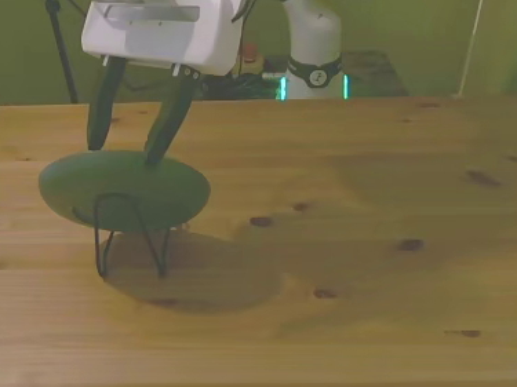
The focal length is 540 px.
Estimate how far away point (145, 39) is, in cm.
52.4
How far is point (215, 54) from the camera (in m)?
0.471
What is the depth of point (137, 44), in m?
0.530
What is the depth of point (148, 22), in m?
0.528
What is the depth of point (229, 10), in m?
0.480
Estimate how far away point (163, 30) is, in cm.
51.2
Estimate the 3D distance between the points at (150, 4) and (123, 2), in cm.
4.4
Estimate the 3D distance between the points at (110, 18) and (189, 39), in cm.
12.3
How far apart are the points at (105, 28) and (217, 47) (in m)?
0.159
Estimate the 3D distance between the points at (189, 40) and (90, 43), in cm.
14.5
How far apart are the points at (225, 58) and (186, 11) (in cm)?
6.3
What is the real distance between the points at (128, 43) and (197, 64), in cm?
9.6
